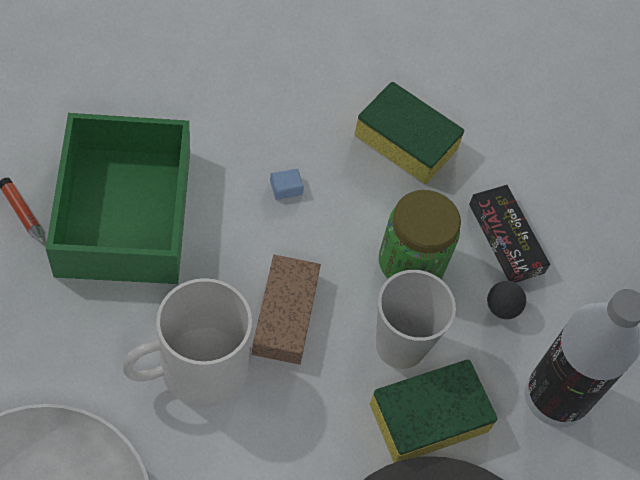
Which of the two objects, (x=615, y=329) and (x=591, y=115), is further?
(x=591, y=115)

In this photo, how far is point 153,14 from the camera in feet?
4.04

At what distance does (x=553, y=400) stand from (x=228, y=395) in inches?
12.15

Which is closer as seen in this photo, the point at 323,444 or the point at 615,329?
the point at 615,329

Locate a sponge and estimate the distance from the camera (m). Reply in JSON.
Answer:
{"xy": [432, 411], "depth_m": 0.977}

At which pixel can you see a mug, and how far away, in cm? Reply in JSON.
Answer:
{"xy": [199, 335], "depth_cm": 102.8}

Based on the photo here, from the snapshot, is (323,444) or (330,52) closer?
(323,444)

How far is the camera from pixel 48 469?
94.7cm

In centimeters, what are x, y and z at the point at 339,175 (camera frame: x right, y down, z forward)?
(2.2, -7.1, 114.2)

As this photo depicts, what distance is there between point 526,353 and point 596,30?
46.0 centimetres

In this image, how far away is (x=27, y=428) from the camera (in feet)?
3.08

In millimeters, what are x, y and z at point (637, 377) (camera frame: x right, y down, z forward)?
(324, 140, 1054)

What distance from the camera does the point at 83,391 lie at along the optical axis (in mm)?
992

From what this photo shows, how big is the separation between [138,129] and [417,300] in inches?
13.60

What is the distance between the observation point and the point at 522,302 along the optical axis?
1047 millimetres

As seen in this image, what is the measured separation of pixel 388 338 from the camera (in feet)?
3.20

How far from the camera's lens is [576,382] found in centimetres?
92.9

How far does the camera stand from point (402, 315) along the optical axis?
3.422 feet

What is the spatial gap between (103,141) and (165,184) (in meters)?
0.08
